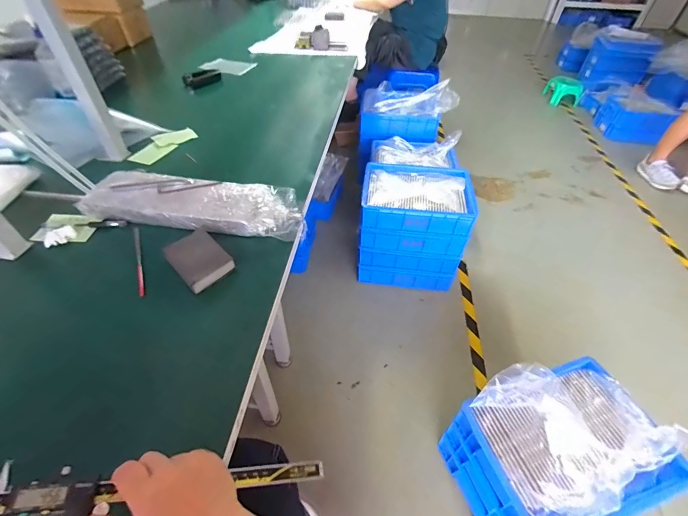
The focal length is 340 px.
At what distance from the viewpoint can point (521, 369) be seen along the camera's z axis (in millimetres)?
709

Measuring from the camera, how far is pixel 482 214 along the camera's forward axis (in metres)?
1.66

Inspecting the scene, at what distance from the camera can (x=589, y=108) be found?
2228 millimetres

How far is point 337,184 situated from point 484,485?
51.45 inches

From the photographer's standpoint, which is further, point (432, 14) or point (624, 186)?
point (624, 186)

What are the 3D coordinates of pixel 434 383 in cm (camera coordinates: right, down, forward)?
(29.8, 41.6, 113.2)

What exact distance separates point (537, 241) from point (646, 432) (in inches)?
37.15

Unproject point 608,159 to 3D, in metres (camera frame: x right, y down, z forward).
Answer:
(1.504, -0.560, 1.953)

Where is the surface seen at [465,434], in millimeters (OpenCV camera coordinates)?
(294, 428, 831)

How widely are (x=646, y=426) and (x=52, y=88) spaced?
154.0 centimetres

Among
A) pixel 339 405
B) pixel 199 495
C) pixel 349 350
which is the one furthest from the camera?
pixel 349 350

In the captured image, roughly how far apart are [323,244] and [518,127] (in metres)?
1.79

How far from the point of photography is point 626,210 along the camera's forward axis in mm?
1675

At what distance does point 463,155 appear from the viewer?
2.35 meters

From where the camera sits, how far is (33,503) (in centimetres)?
26.6

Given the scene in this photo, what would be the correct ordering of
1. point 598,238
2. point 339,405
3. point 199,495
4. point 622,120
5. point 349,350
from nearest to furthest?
point 199,495
point 339,405
point 349,350
point 598,238
point 622,120

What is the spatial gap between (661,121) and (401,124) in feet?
4.67

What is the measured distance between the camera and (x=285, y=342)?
3.709 feet

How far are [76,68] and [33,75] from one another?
0.24 meters

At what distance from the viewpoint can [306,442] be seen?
104.9cm

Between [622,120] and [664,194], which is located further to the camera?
[622,120]

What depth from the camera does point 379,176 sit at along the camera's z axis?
4.200 ft

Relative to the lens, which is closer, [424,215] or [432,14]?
[424,215]
